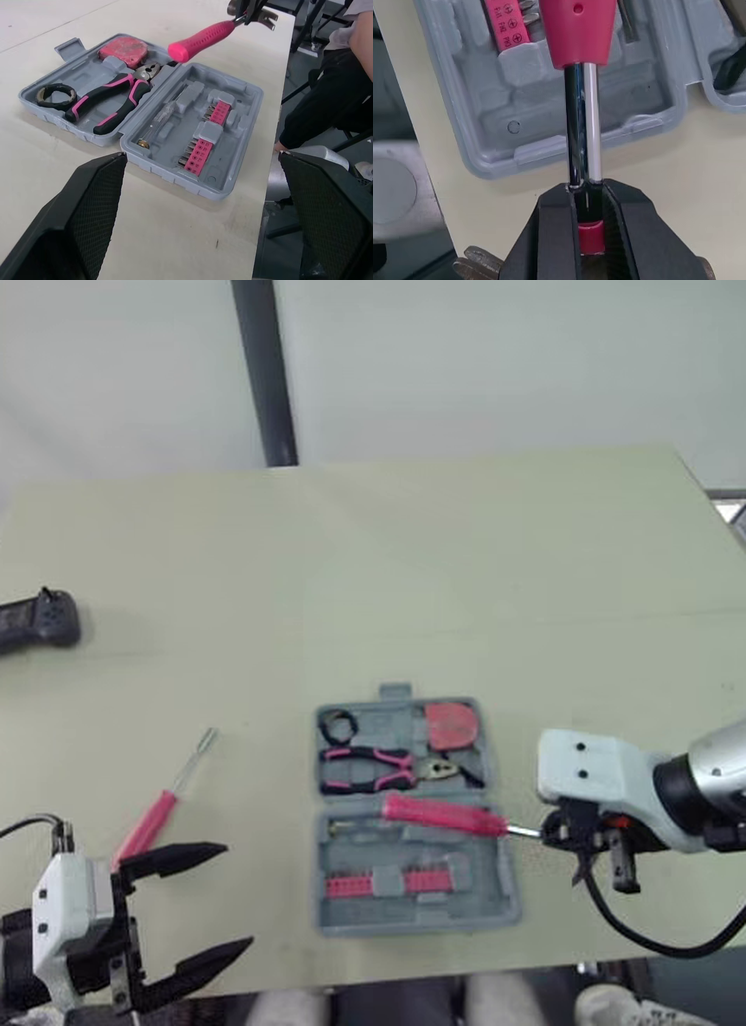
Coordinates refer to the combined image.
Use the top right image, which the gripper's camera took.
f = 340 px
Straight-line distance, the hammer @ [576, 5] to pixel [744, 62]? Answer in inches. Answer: roughly 4.7 inches
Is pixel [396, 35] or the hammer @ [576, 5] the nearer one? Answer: That's the hammer @ [576, 5].
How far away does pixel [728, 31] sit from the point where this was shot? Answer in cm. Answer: It's about 17.0 centimetres away.
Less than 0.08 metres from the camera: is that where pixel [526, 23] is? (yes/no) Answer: no
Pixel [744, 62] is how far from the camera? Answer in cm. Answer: It's about 17.1 centimetres away.
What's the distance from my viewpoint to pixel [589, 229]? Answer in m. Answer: 0.092 metres.
